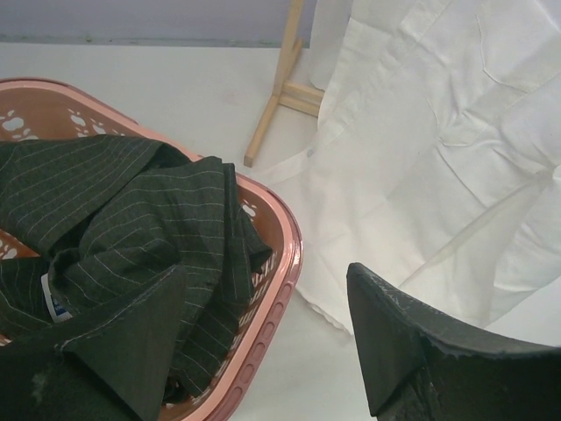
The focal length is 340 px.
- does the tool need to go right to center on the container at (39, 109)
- no
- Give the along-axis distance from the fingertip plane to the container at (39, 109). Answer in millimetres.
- ~183 mm
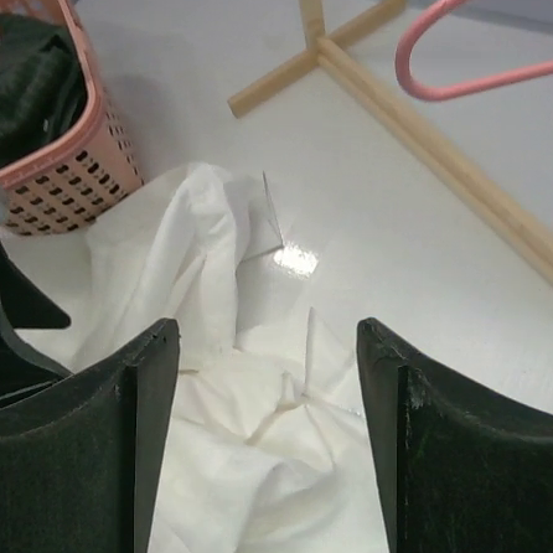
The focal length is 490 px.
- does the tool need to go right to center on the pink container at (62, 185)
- no
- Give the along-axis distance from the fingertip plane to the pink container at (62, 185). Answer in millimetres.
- ~292 mm
